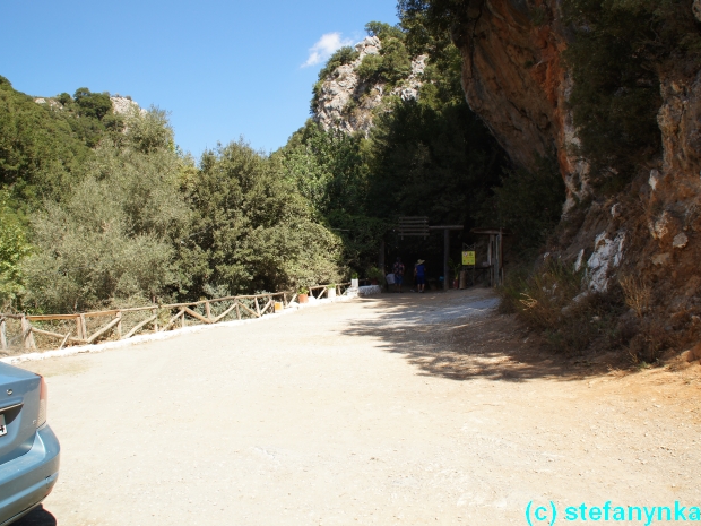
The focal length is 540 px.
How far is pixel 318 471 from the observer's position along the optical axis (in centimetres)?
415

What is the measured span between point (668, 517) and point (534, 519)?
2.52 ft

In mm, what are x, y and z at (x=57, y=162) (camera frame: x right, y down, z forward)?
(-16508, -5661, 30023)

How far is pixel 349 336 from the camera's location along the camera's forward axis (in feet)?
37.4

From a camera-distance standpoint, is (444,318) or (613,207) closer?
(613,207)

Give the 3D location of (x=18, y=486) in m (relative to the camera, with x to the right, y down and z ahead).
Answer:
(-1.80, 1.22, 2.90)

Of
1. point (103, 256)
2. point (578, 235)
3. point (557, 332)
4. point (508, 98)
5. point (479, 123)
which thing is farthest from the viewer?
point (479, 123)

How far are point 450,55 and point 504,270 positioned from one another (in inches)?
460

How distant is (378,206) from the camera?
28.7m

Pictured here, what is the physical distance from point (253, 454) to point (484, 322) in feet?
24.8

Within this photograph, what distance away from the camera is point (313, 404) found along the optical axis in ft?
20.3

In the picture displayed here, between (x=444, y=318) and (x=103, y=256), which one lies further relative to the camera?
(x=103, y=256)

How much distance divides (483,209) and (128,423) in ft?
72.8

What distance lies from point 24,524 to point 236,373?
4.76 metres

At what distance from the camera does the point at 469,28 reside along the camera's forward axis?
19.4 m

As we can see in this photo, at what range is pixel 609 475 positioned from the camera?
3.76m

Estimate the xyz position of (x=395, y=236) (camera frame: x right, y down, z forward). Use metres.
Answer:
(2.28, -1.33, 27.62)

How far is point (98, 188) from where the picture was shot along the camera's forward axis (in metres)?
19.4

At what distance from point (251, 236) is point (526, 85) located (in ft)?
37.2

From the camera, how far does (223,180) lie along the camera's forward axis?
21.3m

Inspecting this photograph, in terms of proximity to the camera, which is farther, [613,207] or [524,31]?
[524,31]

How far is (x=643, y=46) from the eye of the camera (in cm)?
820

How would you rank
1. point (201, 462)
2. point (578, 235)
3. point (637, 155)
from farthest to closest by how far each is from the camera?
1. point (578, 235)
2. point (637, 155)
3. point (201, 462)
